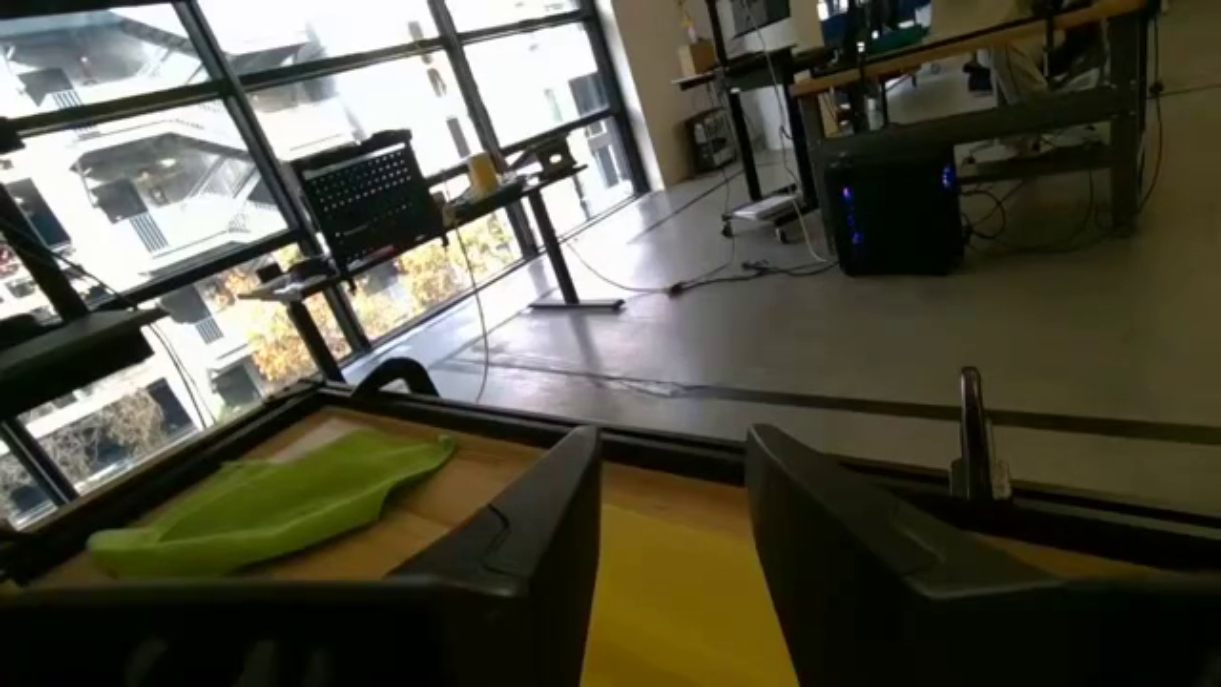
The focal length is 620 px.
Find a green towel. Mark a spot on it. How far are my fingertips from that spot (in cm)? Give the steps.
Where the fingertips would meet: at (680, 451), depth ≈ 10.9 cm
Green towel: at (264, 508), depth ≈ 51.9 cm
Forward = object depth − fingertip depth = 51.9 − 10.9 = 41.0 cm
Right of the fingertips ≈ -31.2 cm
Down from the fingertips ≈ 11.9 cm
Total distance = √(forward² + right² + down²) = √(41.0² + (-31.2)² + 11.9²) = 52.9 cm
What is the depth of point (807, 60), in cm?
332.9
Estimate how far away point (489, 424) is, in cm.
52.8
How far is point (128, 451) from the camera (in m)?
2.940
